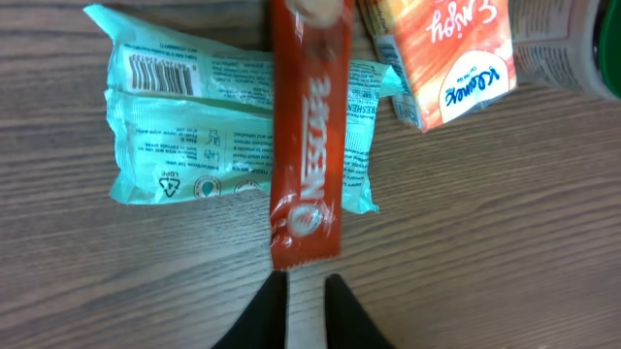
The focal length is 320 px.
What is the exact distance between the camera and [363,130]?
13.0 cm

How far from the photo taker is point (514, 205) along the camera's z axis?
0.707 feet

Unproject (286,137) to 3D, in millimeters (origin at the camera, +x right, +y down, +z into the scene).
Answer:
(-8, -13, 116)

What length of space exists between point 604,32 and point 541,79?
3.4cm

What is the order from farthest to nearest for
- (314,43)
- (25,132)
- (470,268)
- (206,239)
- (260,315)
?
(470,268), (206,239), (25,132), (314,43), (260,315)

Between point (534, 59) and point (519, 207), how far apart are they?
0.125 m

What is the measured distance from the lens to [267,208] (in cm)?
18.1

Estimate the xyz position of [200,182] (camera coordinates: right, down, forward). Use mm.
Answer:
(-47, 4, 137)

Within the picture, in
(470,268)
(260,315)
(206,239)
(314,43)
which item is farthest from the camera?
(470,268)

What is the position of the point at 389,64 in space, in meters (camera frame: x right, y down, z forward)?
(0.037, -0.049, 0.141)

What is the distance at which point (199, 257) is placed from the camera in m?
0.186

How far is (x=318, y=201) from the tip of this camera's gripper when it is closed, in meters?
0.036

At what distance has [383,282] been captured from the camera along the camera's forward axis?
0.736 ft

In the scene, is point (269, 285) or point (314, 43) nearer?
point (269, 285)

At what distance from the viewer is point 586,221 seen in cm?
23.8

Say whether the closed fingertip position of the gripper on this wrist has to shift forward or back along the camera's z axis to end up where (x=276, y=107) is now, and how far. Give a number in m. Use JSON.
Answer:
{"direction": "forward", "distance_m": 0.023}

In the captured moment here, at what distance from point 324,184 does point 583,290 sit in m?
0.303

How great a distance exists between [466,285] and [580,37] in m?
0.193

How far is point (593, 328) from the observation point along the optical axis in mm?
309

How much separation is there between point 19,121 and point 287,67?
0.402ft

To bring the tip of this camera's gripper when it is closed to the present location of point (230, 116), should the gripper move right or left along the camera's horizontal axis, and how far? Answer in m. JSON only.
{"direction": "left", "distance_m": 0.031}

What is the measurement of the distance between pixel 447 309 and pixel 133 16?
0.930 ft

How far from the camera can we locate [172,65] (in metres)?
0.120

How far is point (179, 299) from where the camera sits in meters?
0.197

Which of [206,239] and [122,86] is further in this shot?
[206,239]

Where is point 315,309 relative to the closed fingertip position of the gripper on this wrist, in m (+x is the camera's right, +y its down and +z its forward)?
(0.006, 0.062, 0.129)

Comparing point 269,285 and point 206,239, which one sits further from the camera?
point 206,239
